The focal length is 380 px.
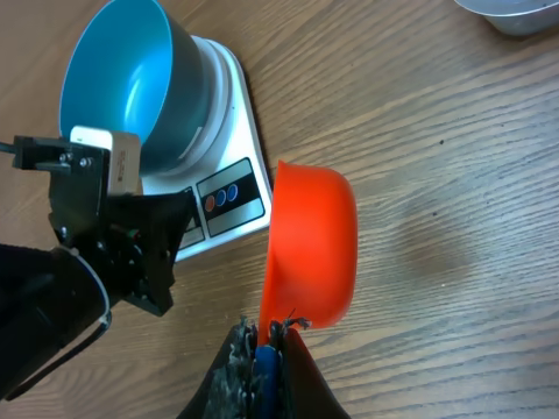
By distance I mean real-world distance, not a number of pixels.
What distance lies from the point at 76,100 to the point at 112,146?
0.645 ft

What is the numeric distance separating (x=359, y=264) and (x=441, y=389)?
0.323ft

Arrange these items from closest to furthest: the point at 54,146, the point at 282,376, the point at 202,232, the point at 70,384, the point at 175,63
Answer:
the point at 282,376 < the point at 54,146 < the point at 175,63 < the point at 202,232 < the point at 70,384

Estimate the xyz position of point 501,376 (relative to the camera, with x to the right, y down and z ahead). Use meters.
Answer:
(0.136, 0.103, 0.233)

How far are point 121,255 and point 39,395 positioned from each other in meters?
0.426

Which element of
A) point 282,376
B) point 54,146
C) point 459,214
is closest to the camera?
point 282,376

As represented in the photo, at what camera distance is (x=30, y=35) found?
0.617 meters

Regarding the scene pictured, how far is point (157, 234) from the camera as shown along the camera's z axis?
10.21 inches

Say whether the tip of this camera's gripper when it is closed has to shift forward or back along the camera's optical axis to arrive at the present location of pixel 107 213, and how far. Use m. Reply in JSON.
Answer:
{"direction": "forward", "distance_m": 0.143}

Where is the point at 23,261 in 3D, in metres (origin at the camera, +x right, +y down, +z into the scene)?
(-0.142, 0.029, 0.207)

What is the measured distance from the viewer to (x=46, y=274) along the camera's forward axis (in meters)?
0.221

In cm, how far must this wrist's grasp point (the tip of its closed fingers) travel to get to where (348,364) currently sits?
21.6

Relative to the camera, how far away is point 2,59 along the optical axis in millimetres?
653

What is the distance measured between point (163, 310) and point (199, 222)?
115 millimetres

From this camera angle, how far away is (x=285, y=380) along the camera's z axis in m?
0.067

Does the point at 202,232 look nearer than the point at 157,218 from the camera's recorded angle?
No

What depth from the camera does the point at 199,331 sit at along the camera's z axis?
14.68 inches

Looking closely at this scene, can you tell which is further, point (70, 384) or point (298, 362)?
point (70, 384)

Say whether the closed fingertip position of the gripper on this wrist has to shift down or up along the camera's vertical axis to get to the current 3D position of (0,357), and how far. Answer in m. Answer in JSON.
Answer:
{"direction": "down", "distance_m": 0.044}

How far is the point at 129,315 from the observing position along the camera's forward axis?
435 millimetres

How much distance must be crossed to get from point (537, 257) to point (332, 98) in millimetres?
190

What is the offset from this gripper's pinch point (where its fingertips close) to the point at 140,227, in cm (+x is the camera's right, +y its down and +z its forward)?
(-9.3, -2.2, 16.0)

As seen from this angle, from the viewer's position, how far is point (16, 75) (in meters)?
0.691

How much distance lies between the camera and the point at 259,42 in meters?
0.375

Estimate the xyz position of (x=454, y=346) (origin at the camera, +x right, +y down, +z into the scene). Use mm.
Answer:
(115, 90, 249)

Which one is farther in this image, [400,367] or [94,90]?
[94,90]

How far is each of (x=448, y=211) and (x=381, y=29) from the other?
6.17 inches
